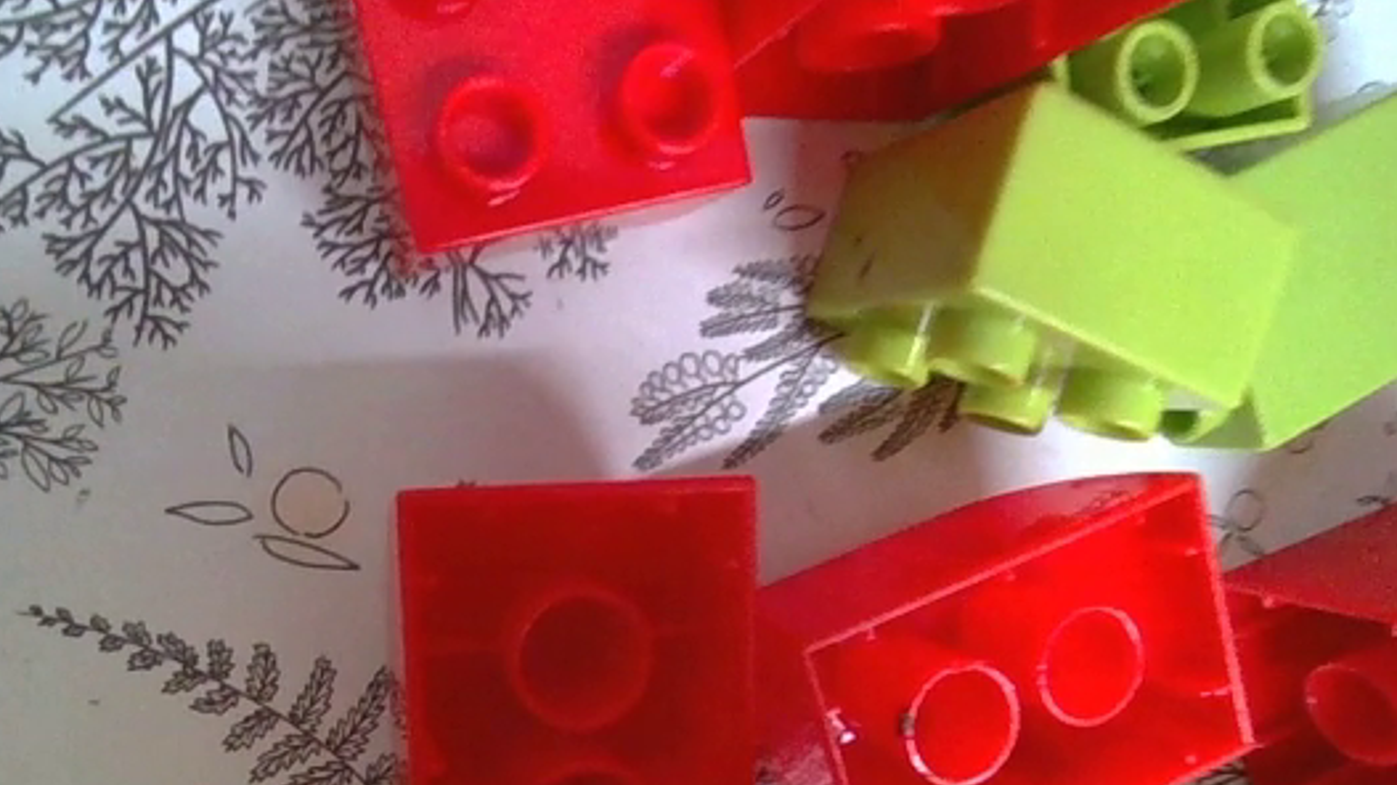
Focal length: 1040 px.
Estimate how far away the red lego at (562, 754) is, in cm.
9.3
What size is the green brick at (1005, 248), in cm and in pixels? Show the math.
Physical size: about 4.3 cm
Opposite edges: (850, 186), (1256, 348)
Size in pixels = sqrt((1256 - 850)^2 + (348 - 186)^2) = 437 px
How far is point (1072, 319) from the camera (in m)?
0.090
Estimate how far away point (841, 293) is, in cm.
10.9
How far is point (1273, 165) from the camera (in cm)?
11.3
